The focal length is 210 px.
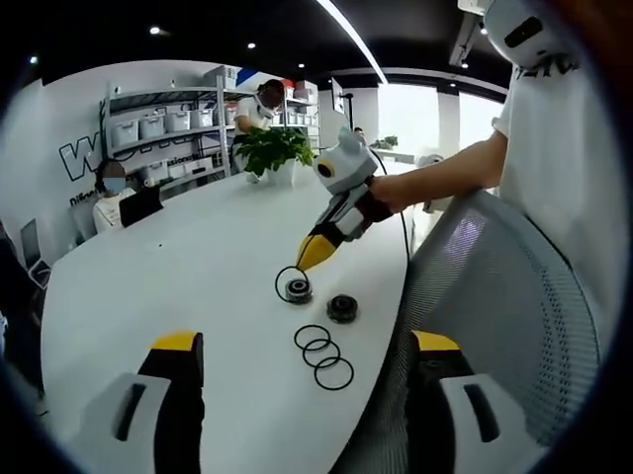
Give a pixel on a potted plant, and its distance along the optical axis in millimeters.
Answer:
(272,150), 849 millimeters

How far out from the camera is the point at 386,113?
182.46 inches

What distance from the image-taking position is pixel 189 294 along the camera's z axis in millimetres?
311

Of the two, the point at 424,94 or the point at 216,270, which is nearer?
the point at 216,270

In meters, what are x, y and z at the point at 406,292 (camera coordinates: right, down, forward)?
(0.161, 0.091, 0.327)

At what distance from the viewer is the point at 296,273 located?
366mm

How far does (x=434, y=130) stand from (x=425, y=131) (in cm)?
26.3

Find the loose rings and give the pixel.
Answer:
(321, 352)

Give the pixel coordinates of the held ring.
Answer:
[294,283]

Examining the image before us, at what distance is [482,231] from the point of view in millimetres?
213

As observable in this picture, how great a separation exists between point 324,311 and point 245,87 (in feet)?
13.633

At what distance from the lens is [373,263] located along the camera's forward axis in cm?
38.1

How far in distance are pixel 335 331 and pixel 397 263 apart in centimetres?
19.7

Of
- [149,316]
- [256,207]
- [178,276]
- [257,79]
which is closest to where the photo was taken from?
[149,316]

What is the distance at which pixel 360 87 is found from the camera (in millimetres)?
4587

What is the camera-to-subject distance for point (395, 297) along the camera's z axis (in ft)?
0.976

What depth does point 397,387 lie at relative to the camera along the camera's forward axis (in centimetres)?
17.6

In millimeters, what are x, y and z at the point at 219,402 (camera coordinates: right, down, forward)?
(-100, 175, 157)

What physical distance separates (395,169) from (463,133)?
4925mm

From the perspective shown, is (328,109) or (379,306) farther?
(328,109)
